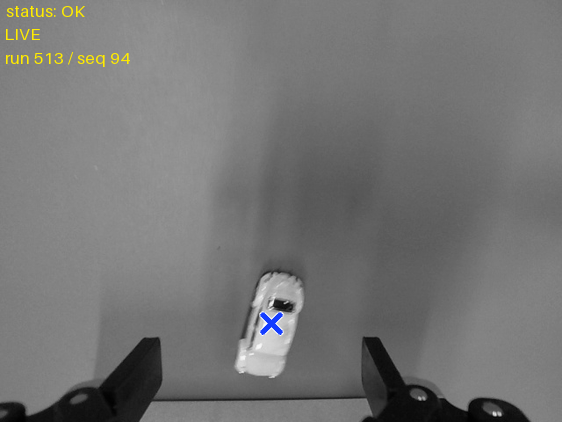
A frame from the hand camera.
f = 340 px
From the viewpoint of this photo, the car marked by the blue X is 0.309 m away.
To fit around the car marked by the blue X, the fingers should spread 0.045 m.
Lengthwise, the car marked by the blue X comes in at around 0.105 m.
